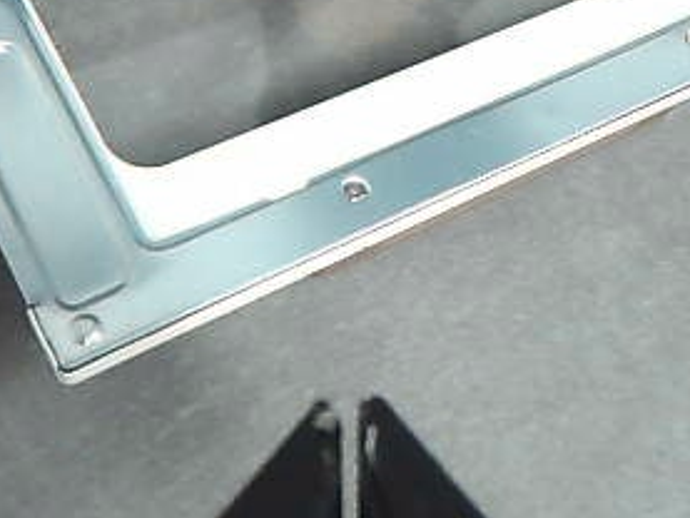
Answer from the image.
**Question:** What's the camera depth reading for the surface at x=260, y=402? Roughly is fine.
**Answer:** 0.31 m

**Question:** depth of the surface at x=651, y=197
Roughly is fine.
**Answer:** 0.36 m

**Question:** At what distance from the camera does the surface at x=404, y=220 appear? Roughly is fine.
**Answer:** 0.29 m

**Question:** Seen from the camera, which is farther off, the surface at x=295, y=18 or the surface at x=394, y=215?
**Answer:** the surface at x=295, y=18

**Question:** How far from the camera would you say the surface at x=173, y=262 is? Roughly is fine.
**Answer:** 0.27 m

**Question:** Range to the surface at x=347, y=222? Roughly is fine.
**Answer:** 0.28 m

